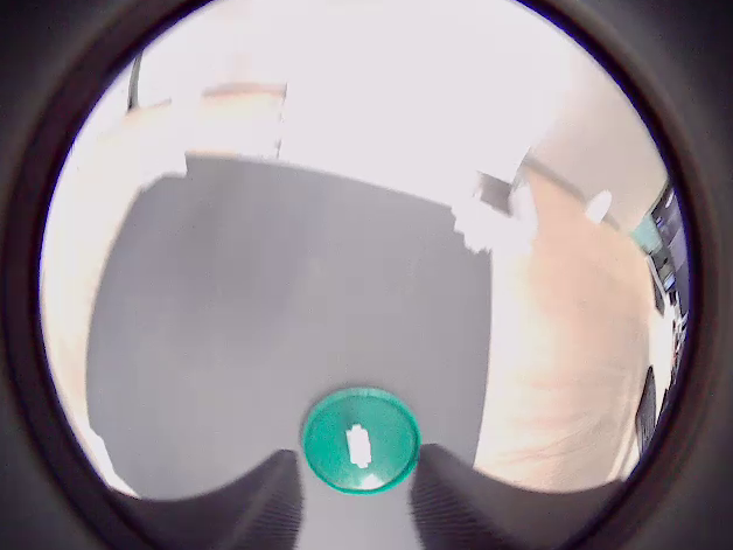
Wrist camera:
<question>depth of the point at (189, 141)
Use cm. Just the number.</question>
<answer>30.6</answer>
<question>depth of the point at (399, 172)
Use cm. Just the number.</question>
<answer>35.5</answer>
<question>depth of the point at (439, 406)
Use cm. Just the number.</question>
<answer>23.7</answer>
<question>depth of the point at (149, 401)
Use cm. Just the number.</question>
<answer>18.4</answer>
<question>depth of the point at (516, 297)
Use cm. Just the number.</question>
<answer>29.7</answer>
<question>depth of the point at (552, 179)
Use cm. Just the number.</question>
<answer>39.7</answer>
